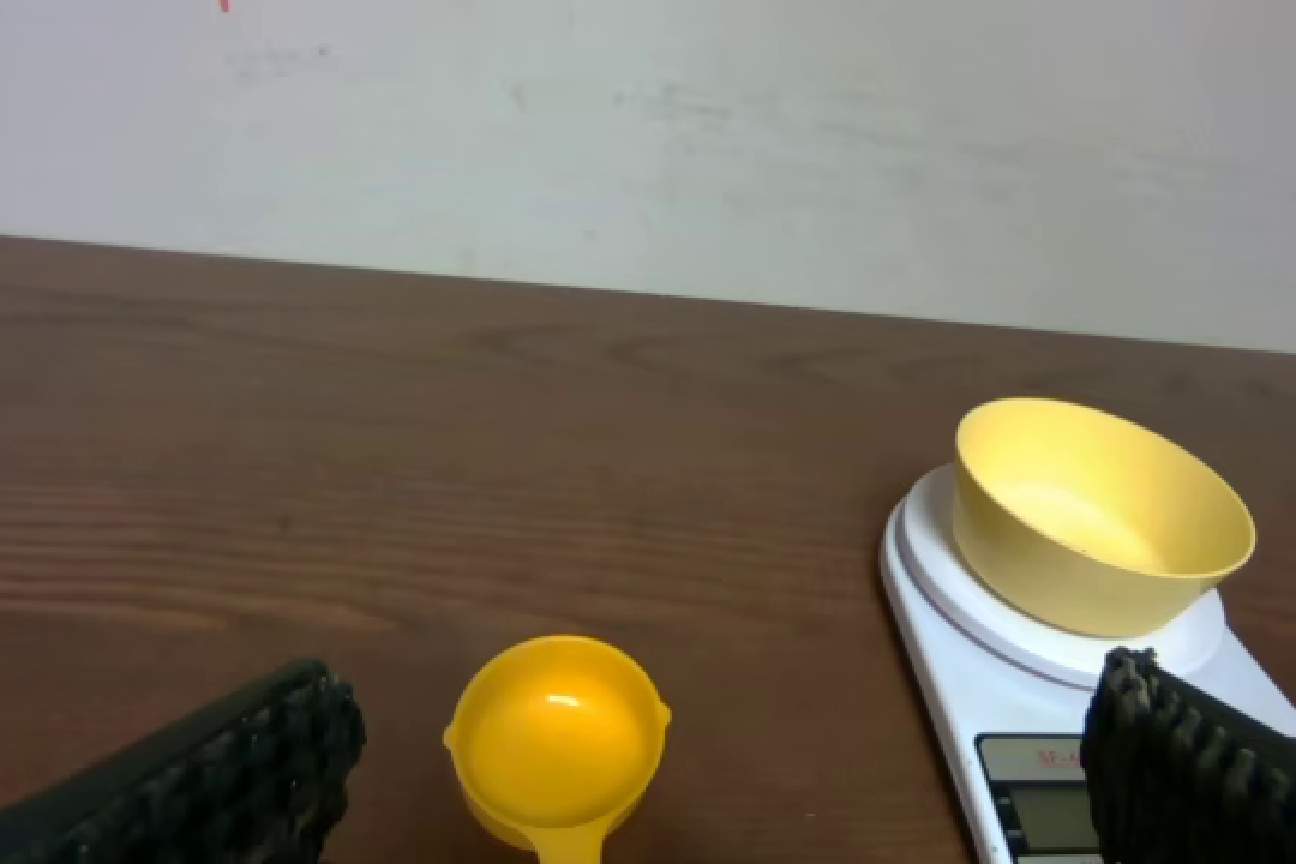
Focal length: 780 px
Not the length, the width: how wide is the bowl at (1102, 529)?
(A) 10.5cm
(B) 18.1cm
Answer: (A) 10.5cm
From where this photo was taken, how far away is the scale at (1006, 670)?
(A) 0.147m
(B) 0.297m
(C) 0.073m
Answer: (B) 0.297m
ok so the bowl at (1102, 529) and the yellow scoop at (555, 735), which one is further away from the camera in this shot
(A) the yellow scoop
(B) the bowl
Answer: (B) the bowl
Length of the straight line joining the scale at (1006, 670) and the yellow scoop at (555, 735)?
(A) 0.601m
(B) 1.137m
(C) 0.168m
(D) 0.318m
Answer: (C) 0.168m
